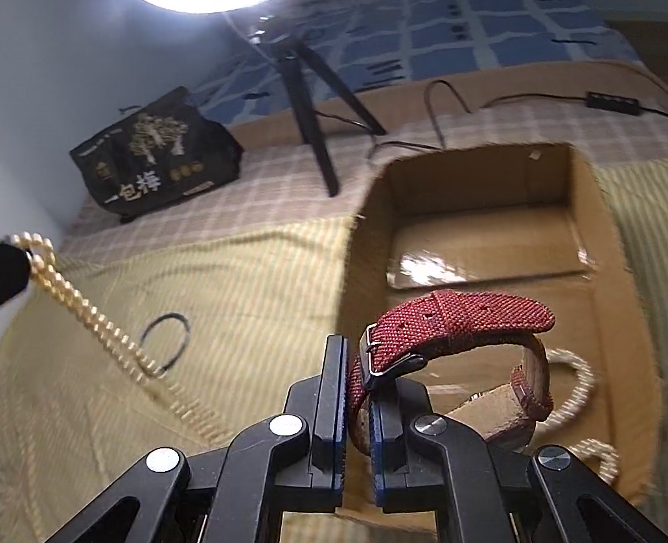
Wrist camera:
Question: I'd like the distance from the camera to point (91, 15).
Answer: That's 63.1 cm.

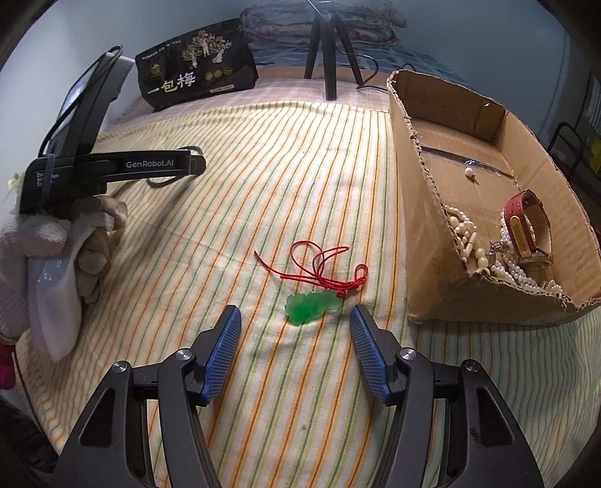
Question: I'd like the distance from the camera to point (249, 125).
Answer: That's 24.0 cm.

